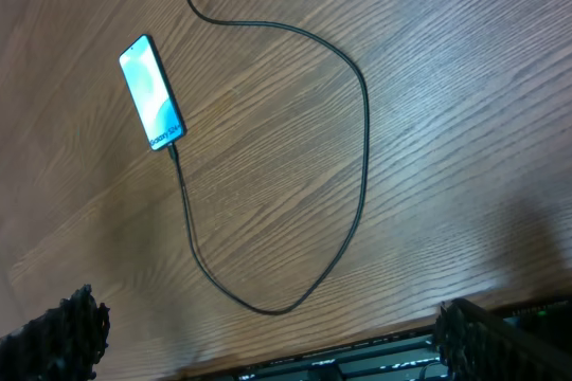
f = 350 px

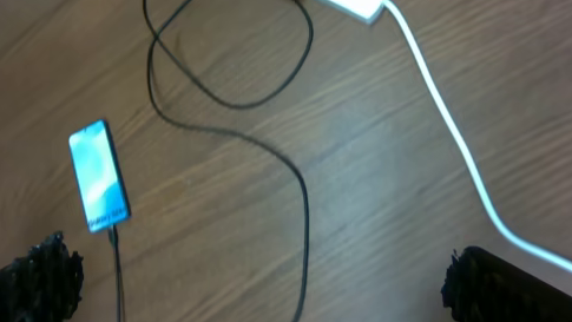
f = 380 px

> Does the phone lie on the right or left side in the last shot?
left
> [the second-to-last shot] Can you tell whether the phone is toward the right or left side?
left
